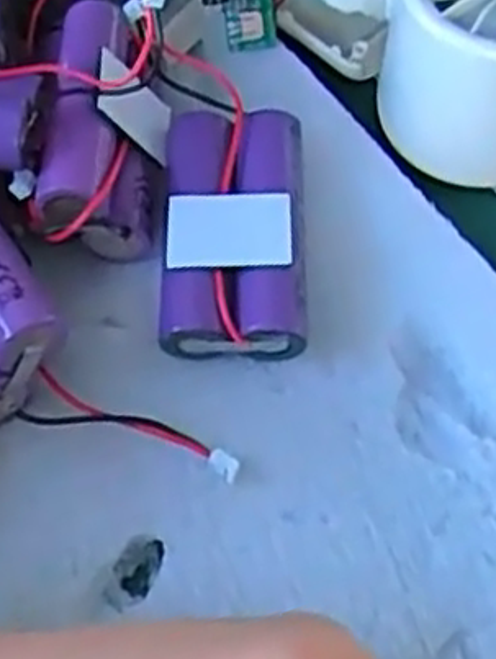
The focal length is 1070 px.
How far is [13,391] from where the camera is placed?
0.834ft

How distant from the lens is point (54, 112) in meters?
0.264

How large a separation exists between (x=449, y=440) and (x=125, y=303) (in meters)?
0.089

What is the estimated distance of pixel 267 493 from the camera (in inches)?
9.85

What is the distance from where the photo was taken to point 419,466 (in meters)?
0.251

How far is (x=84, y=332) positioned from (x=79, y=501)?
4.5 cm

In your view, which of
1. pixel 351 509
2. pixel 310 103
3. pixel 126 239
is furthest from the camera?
pixel 310 103

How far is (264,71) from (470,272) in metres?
0.088

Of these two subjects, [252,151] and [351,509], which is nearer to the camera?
[351,509]

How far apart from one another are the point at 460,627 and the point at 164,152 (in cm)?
13.9

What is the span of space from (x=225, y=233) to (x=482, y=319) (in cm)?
6.8

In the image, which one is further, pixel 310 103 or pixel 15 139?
pixel 310 103

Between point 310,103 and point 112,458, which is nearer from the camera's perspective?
point 112,458

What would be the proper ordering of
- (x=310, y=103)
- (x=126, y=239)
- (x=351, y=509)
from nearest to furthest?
(x=351, y=509), (x=126, y=239), (x=310, y=103)

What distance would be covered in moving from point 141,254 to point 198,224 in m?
0.022

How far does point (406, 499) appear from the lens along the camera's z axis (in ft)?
0.812

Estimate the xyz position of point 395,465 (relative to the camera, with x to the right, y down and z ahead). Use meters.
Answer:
(0.034, 0.031, 0.251)

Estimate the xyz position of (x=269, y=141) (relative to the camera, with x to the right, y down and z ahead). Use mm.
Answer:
(6, -50, 279)

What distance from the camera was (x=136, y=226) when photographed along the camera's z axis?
274 millimetres

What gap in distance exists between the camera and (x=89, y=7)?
0.289 metres

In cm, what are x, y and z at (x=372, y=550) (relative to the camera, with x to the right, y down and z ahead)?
(2.8, 4.9, 24.3)

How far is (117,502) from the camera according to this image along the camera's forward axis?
252 mm

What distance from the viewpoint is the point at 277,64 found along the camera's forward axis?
311mm
